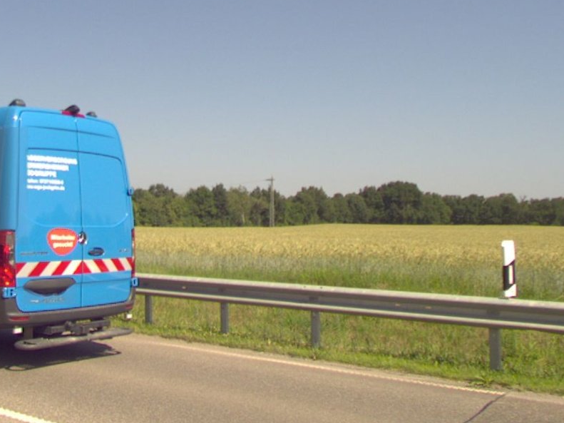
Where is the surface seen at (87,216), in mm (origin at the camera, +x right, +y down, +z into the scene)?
(-1762, 50, 6308)

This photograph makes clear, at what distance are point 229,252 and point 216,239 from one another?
0.23 meters

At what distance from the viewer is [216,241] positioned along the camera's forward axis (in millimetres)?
9285

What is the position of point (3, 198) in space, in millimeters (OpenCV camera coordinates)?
(-2584, -108, 6315)

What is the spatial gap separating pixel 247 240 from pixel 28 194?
11.6 ft

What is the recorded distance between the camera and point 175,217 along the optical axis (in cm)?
750

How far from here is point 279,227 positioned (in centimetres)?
1779

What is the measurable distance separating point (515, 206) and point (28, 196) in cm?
482

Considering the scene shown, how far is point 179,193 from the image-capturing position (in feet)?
24.2

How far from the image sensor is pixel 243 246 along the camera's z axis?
9.16m

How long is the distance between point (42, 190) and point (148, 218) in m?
1.25

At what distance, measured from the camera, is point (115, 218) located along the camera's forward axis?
6.64 metres

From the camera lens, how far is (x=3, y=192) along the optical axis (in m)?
6.31

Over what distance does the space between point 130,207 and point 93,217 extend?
50cm

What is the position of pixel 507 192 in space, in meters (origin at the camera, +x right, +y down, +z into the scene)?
(2.18, -0.19, 7.65)

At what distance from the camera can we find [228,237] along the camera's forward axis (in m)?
9.29

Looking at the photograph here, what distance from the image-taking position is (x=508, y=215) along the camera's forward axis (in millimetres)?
7672
